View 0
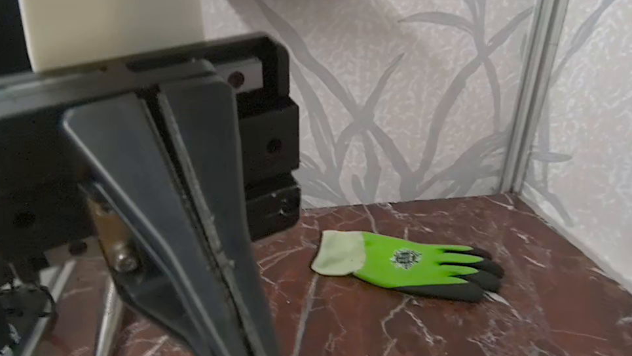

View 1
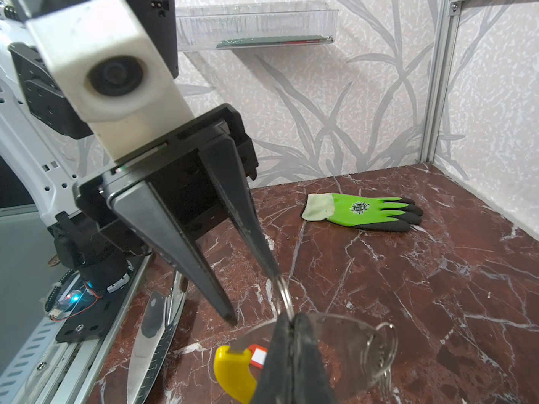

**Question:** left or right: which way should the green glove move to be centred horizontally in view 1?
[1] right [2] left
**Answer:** 2

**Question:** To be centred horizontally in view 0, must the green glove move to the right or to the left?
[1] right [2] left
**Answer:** 2

